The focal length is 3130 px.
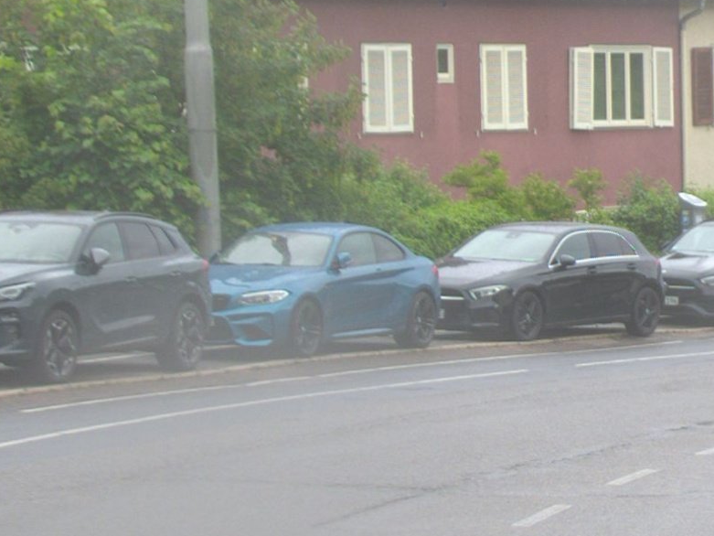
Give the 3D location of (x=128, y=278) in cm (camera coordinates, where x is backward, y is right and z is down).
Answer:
(-2986, -216, 10)

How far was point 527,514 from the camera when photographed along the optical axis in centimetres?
1910

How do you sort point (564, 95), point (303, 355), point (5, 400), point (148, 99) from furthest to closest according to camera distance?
point (564, 95)
point (148, 99)
point (303, 355)
point (5, 400)

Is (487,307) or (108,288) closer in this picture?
(108,288)

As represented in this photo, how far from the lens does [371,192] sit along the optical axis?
4058 centimetres

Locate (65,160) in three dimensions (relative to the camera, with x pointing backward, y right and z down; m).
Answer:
(-37.98, -3.51, -1.29)

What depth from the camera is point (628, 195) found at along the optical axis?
47630 millimetres

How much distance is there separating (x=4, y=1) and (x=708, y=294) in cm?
1165

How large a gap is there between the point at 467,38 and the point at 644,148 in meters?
4.95

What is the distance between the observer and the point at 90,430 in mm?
24791

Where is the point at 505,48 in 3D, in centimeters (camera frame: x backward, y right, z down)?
(-5403, 255, -375)

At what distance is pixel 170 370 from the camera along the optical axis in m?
31.4

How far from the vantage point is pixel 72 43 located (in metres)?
40.4

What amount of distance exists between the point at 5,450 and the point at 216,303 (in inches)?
368

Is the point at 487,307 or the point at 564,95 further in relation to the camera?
the point at 564,95

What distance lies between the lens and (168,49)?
125ft

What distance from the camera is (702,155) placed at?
57756 millimetres

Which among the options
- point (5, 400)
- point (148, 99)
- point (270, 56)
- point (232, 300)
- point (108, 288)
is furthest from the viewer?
point (270, 56)

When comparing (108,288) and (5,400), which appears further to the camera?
(108,288)

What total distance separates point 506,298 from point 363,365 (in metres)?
4.65

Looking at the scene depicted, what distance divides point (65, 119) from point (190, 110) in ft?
5.23

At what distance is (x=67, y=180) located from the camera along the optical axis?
37.9 metres

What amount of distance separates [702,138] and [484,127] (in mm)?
5785
